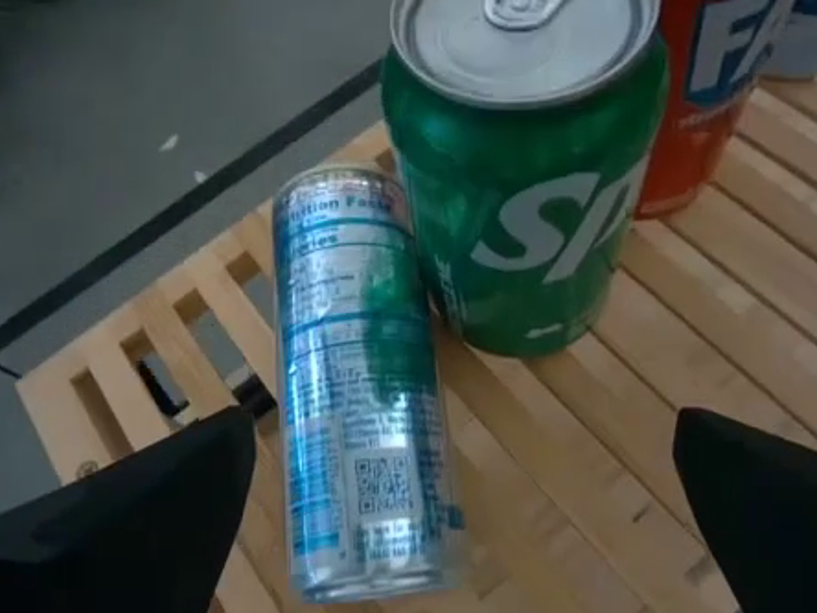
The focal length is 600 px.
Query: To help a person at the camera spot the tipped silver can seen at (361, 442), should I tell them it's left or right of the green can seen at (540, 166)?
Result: Left
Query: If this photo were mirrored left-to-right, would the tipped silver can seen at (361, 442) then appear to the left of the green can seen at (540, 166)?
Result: No
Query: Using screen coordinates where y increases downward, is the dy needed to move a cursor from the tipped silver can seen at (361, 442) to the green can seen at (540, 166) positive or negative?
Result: Negative
